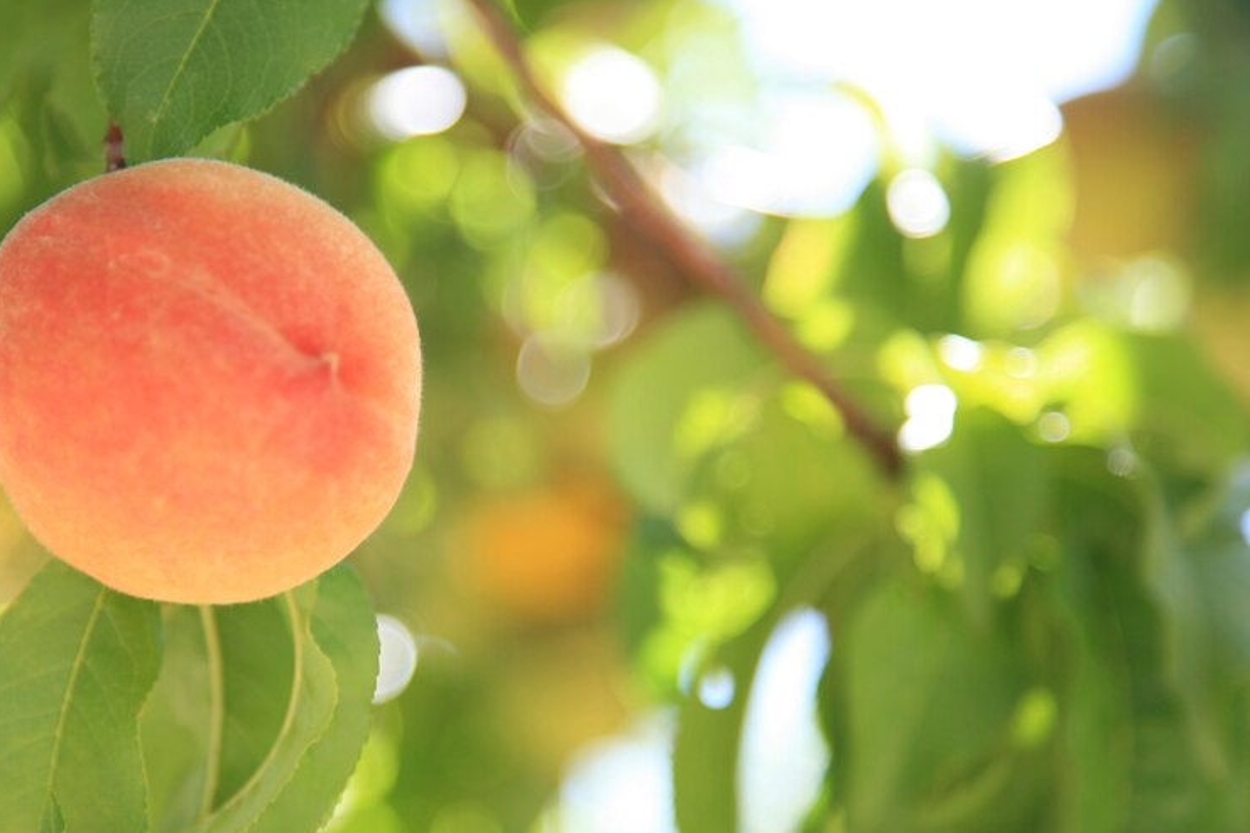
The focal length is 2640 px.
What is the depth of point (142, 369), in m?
0.379
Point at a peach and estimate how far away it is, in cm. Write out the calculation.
Position in the image: (196, 382)
Edges: (7, 240), (382, 517)
Apparent size = √((382 − 7)² + (517 − 240)²) = 466 px
Physical size ≈ 6.8 cm
Depth = focal length × physical size / apparent size = 2640 × 6.8 / 466 = 38.5 cm
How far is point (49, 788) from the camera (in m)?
0.420
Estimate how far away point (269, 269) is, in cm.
38.9
